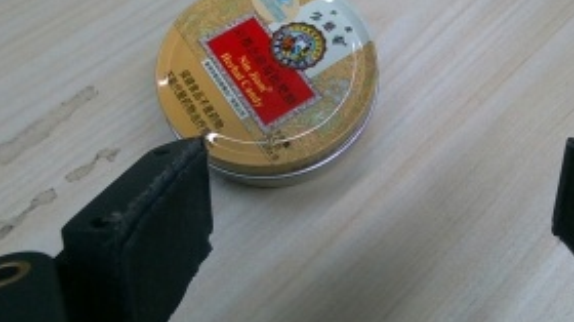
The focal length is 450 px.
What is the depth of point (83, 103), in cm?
16.0
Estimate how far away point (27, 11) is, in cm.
17.5
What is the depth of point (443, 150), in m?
0.16
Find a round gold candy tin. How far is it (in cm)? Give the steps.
Pixel: (267, 70)
Opposite edges: (196, 2), (343, 149)
Size in the image = √((343 − 196)² + (149 − 2)²) = 208 px
Physical size ≈ 7.0 cm
Depth = focal length × physical size / size in the image = 450 × 7.0 / 208 = 15.1 cm
